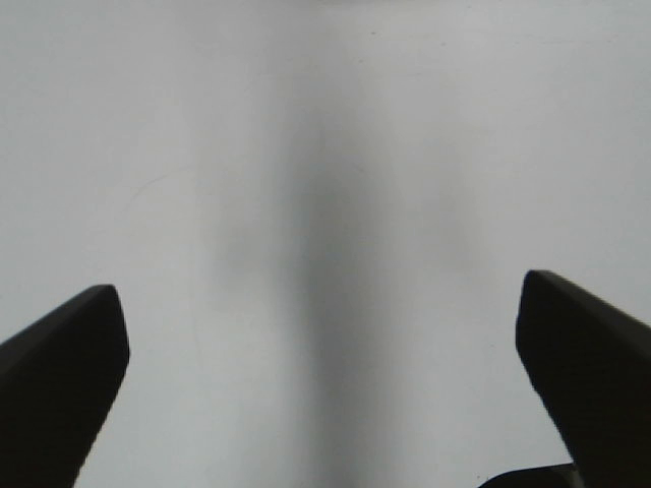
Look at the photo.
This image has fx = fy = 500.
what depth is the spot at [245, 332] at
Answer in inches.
13
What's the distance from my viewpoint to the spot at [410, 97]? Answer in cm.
33
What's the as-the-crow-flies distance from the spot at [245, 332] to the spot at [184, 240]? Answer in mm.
70
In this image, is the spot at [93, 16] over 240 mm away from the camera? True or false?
true
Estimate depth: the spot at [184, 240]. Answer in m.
0.32
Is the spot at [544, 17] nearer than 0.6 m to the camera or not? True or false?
true
